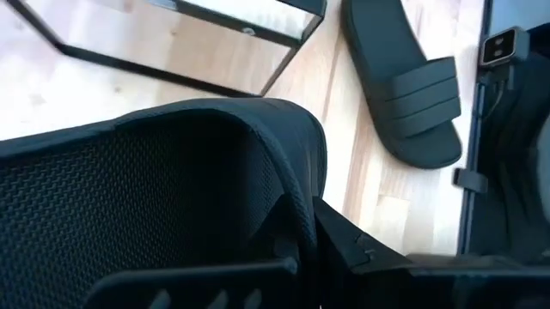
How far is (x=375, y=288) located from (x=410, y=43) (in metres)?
0.387

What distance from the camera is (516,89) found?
2.222ft

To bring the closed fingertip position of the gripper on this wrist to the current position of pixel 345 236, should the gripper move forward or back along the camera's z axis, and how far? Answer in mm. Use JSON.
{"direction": "back", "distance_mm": 38}

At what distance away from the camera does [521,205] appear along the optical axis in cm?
65.5

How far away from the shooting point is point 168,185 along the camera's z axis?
0.393 feet

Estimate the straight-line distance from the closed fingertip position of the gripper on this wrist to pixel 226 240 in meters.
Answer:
0.051

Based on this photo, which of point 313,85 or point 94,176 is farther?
point 313,85

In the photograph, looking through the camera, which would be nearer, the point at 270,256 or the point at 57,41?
the point at 270,256

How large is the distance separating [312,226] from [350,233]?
0.40 inches

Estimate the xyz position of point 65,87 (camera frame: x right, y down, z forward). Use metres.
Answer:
(-0.205, -0.067, 0.267)

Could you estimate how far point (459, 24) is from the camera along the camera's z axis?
423 millimetres

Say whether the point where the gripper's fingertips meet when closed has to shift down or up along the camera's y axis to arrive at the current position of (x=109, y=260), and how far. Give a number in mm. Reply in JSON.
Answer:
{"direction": "down", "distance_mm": 23}

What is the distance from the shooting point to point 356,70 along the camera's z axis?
0.363 metres

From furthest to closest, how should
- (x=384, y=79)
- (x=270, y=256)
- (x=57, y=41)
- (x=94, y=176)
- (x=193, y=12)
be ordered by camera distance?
(x=384, y=79), (x=57, y=41), (x=193, y=12), (x=94, y=176), (x=270, y=256)

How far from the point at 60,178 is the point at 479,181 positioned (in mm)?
462

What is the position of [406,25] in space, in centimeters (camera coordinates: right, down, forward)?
(17.0, -17.3, 36.1)

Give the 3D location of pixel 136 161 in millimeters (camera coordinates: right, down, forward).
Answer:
(-57, 2, 111)

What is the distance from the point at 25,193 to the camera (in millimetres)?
95

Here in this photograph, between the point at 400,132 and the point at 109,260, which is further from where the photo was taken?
the point at 400,132

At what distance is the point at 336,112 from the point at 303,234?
0.294 meters

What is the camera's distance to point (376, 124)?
35.8 cm

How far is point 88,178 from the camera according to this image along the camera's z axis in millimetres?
104

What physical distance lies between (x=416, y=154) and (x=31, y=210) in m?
0.361

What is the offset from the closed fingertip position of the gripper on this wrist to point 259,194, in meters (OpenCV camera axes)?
(-0.019, 0.000, 0.037)

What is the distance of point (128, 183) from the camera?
0.364ft

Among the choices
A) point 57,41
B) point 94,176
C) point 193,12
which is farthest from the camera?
point 57,41

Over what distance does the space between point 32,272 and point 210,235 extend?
0.216 feet
